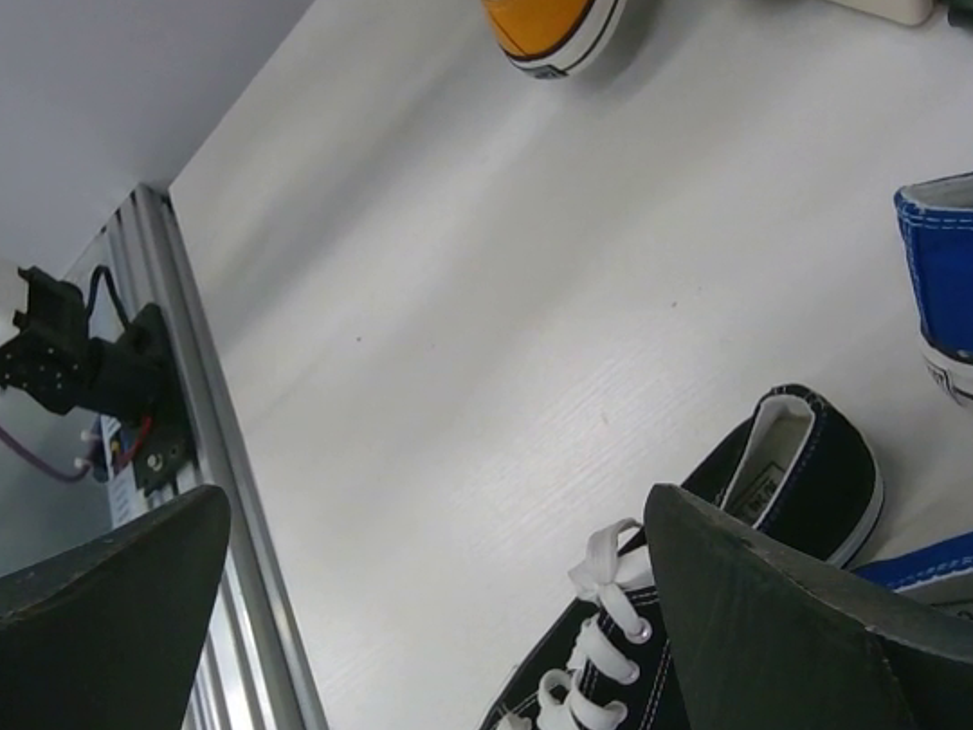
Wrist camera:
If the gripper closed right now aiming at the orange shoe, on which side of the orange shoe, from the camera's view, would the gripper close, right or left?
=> left
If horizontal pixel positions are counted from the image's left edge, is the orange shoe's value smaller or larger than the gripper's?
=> larger
